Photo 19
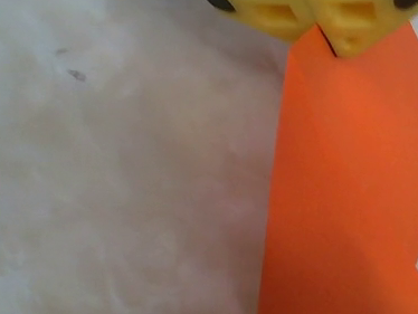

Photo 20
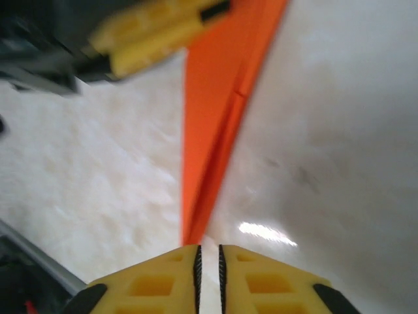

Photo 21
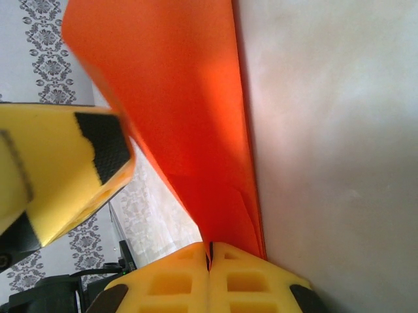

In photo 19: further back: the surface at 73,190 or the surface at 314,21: The surface at 73,190.
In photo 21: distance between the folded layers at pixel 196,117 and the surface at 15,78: 23.7in.
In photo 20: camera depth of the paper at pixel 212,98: 4.9in.
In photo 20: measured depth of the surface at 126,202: 7.1in.
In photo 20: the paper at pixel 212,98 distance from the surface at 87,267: 7.5in.
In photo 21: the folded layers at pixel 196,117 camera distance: 3.1in.
